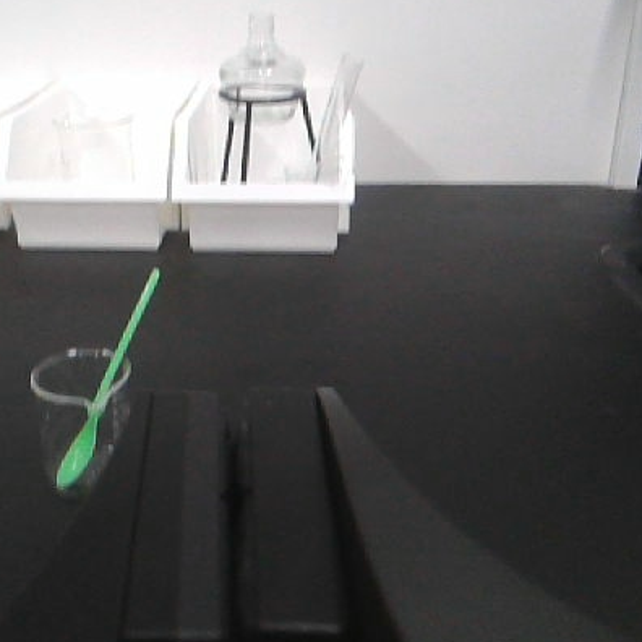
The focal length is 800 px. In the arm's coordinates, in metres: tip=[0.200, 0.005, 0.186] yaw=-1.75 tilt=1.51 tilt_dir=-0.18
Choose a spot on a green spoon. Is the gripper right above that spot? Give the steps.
Green spoon: at (83, 445)
Spot straight below the gripper: (233, 436)
Offset right in the image ≈ -0.072 m
Offset up in the image ≈ 0.215 m
Image right, in the arm's axes = (cos(yaw), sin(yaw)) = (cos(-1.75), sin(-1.75)) = (-0.178, -0.984)
Image up, in the arm's axes = (-sin(yaw), cos(yaw)) = (0.984, -0.178)
Move = offset right * image right + offset up * image up = -0.072 * (-0.178, -0.984) + 0.215 * (0.984, -0.178) = (0.224, 0.033) m
Target = tip + move = (0.200, 0.005) + (0.224, 0.033) = (0.424, 0.038) m
Length of the move = sqrt(0.224^2 + 0.033^2) = 0.226 m
Lined up (within 0.02 m)? 0.226 >= 0.02, so no
